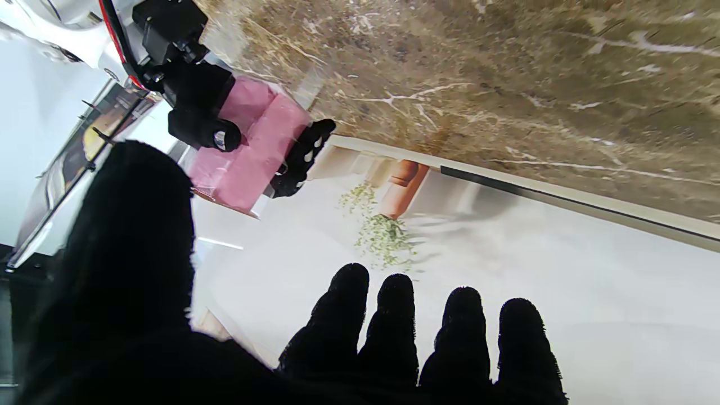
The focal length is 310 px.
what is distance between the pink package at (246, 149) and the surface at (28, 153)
4.12 m

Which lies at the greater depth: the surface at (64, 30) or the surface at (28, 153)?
The surface at (28, 153)

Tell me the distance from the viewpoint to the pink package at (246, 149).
0.25 m

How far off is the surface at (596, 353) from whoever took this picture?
0.45 m

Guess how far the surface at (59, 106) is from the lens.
2.81 m

